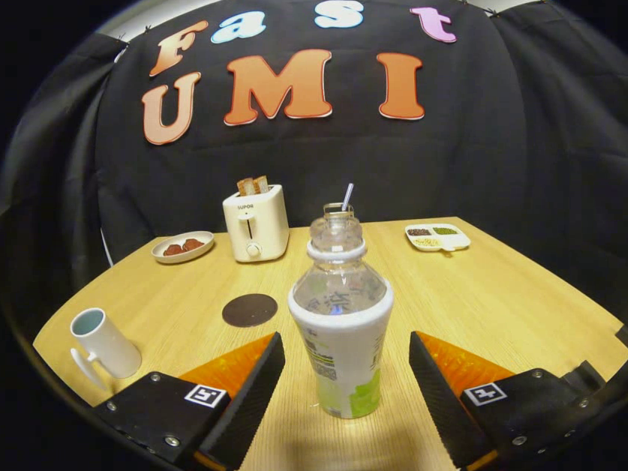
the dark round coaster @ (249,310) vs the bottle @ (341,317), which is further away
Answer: The dark round coaster
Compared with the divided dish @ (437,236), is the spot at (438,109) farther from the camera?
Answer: Yes
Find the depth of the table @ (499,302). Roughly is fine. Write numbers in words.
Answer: Two hundred ninety-one millimetres
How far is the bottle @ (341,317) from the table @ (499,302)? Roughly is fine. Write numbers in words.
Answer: Three hundred thirty-two millimetres
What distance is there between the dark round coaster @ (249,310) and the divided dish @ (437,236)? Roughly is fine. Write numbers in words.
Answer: Four hundred sixty-nine millimetres
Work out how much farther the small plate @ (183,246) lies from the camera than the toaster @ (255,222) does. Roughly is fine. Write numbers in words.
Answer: One hundred thirty-eight millimetres
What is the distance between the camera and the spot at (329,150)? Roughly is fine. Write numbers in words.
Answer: Seven hundred thirty-five millimetres
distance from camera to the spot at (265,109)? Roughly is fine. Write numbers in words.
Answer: Six hundred ninety-one millimetres
